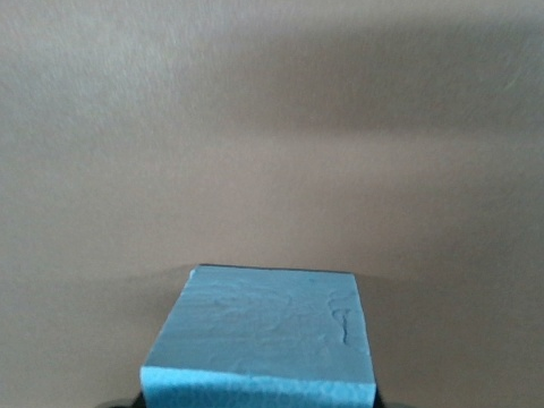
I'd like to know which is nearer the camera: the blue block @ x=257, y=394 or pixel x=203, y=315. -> blue block @ x=257, y=394
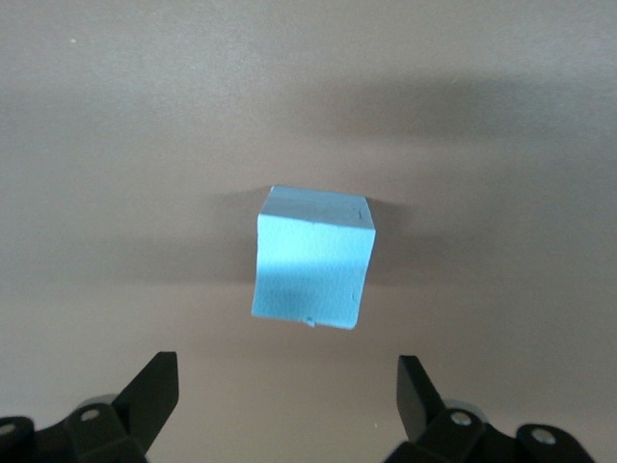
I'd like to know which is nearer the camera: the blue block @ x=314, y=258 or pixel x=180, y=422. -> blue block @ x=314, y=258
